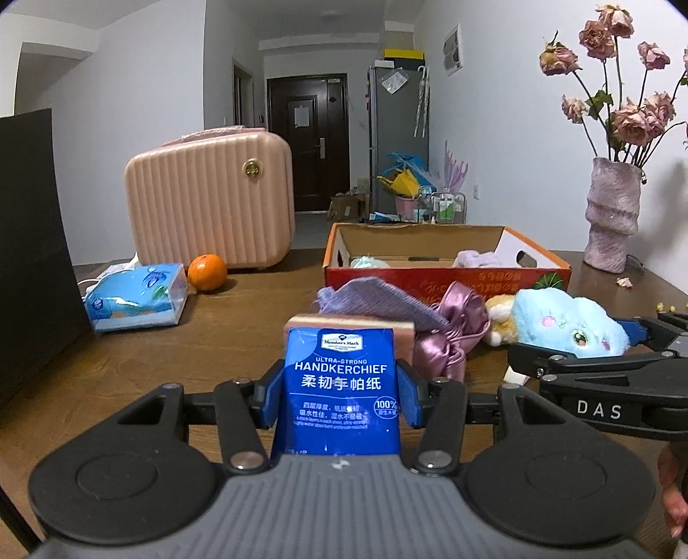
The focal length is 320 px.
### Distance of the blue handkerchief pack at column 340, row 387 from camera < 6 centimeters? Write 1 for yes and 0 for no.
0

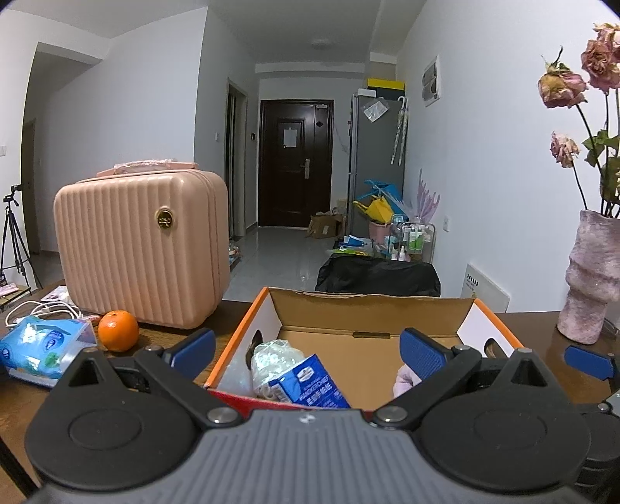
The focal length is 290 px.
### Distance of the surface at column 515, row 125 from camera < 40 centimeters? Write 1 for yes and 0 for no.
0

